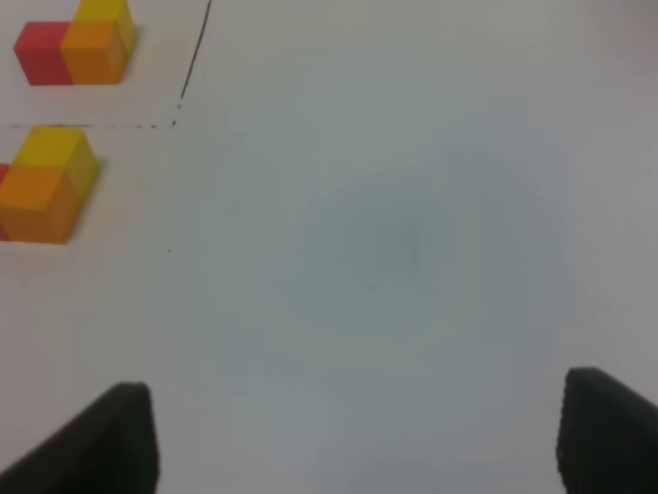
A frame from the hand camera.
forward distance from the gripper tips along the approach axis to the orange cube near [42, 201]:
31.2 centimeters.
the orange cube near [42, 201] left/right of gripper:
Left.
